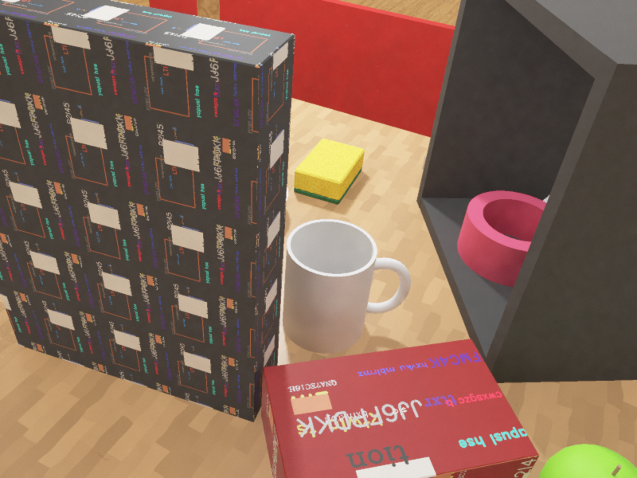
### What is the depth value of the mug located at x=329, y=298?
~480 mm.

### In this image, which is closer: the point at x=173, y=439 or the sponge located at x=329, y=171?
The point at x=173, y=439.

### What's the camera's distance to the box located at x=145, y=193?
~352 mm.

### Tell me if the point at x=603, y=248 is beyond 300 mm from the camera.
Yes.

### Not the pixel distance, the real one: how far is the sponge located at x=329, y=171 from the mug located at x=329, y=298?
~264 mm.

### Let me know whether the point at x=155, y=378 is farther from the camera than 1000 mm.
No.

### how far away is the point at x=533, y=44 from the camera in this shot
~601 mm.

### I need to know which of the point at x=483, y=303 and the point at x=510, y=362 is farther from the camera.
The point at x=483, y=303.

